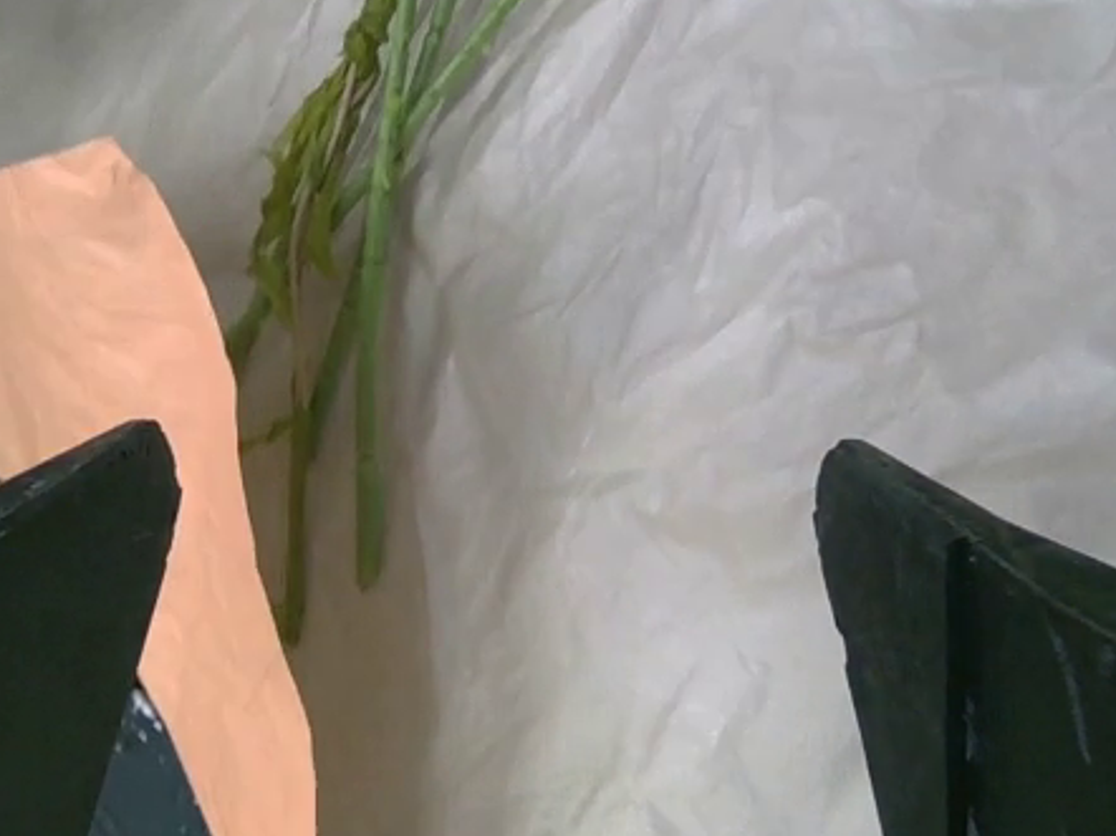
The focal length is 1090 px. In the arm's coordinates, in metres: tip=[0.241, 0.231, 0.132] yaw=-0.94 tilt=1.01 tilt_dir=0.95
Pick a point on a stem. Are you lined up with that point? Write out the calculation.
Stem: pixel (369, 508)
Where the gripper would land if lowered vertically: (734, 420)
Offset right in the image ≈ -0.101 m
Offset up in the image ≈ -0.025 m
Image right, in the arm's axes = (cos(yaw), sin(yaw)) = (cos(-0.94), sin(-0.94)) = (0.590, -0.808)
Image up, in the arm's axes = (-sin(yaw), cos(yaw)) = (0.808, 0.590)
Move = offset right · image right + offset up · image up = -0.101 · (0.590, -0.808) + (-0.025) · (0.808, 0.590) = (-0.080, 0.067) m
Goal = tip + move = (0.241, 0.231) + (-0.080, 0.067) = (0.161, 0.298) m
Length of the move = √((-0.080)² + 0.067²) = 0.104 m
Lined up (within 0.02 m)? 0.104 ≥ 0.02, so no
